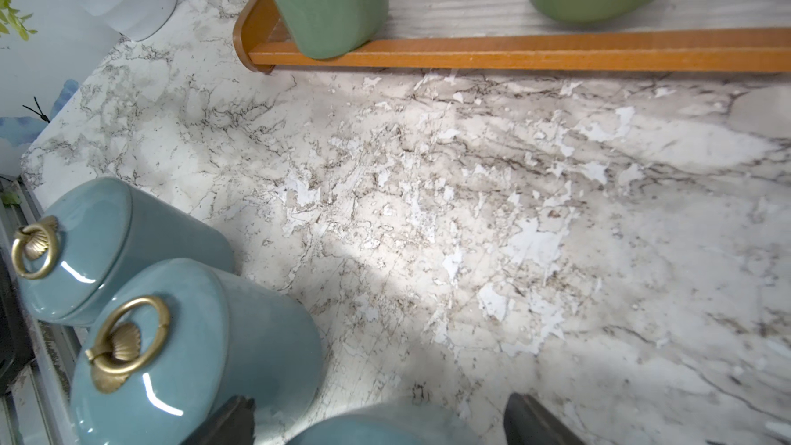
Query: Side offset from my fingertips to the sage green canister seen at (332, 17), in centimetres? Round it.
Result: left by 3 centimetres
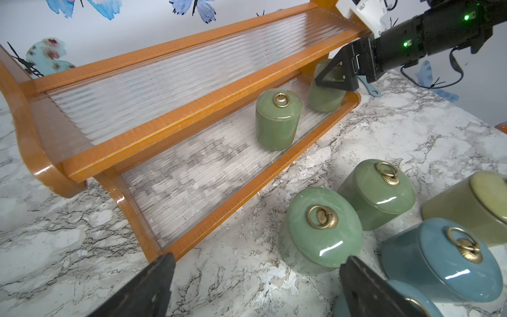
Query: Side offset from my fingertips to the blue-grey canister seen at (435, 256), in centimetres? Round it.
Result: right by 18 centimetres
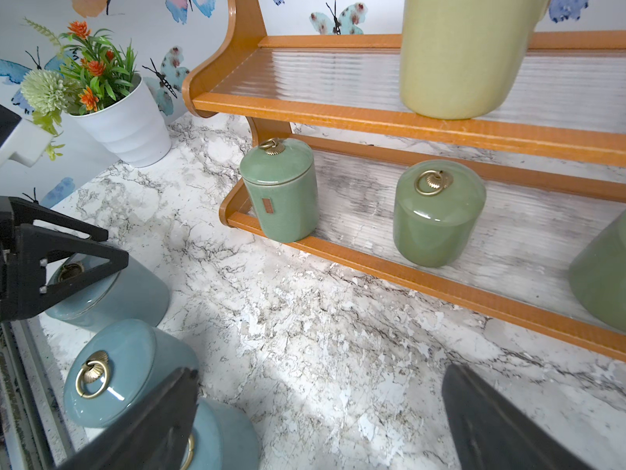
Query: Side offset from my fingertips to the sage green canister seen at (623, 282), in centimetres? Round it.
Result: right by 22 centimetres
